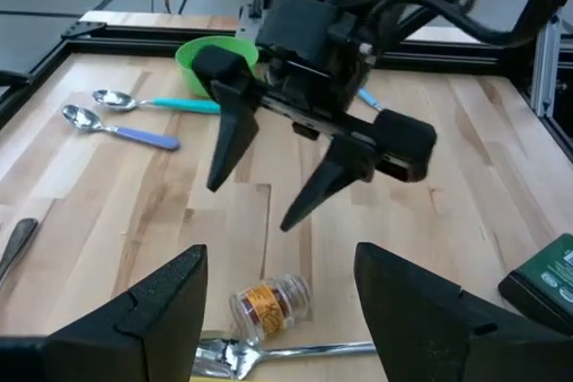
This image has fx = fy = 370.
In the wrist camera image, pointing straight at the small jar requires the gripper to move down.
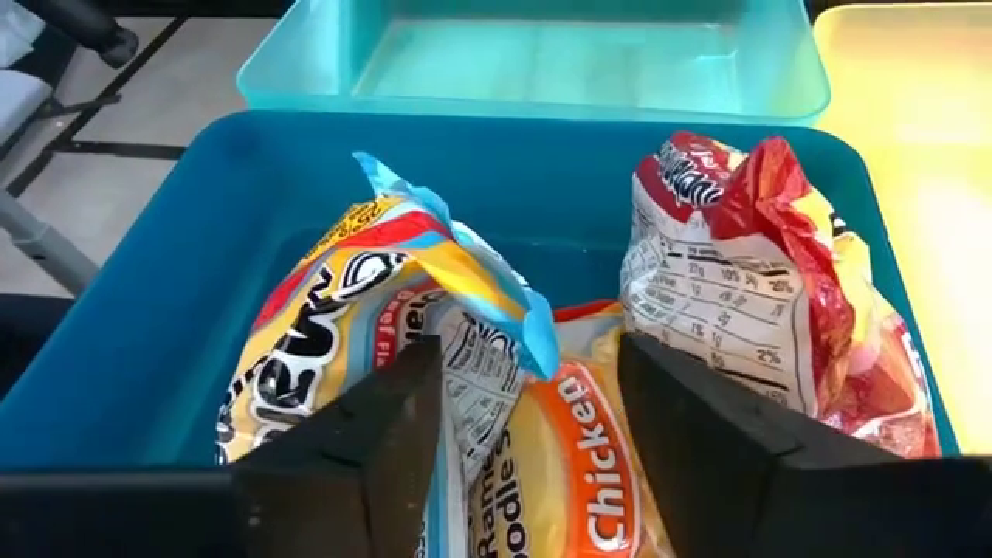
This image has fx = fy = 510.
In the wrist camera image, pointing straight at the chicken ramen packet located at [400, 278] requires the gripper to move up.
